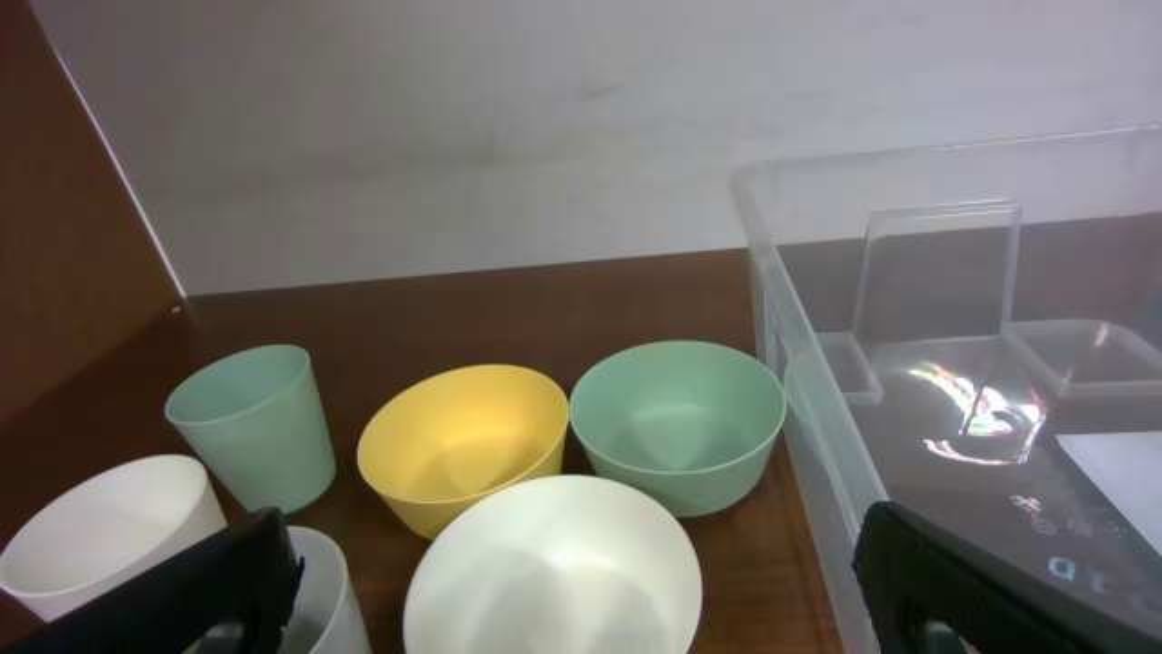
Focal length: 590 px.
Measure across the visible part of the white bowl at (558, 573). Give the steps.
Physical size ≈ 11.8 cm
Edge pixels: (420, 564), (698, 564)
Size in the image = 698 - 420 = 278 px
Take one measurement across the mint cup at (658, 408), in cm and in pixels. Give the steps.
Physical size ≈ 11.7 cm
Edge pixels: (586, 373), (765, 462)
Size in the image = √((765 - 586)² + (462 - 373)²) = 200 px
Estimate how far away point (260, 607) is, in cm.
8.5
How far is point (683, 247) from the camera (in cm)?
61.7
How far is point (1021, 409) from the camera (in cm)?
34.3
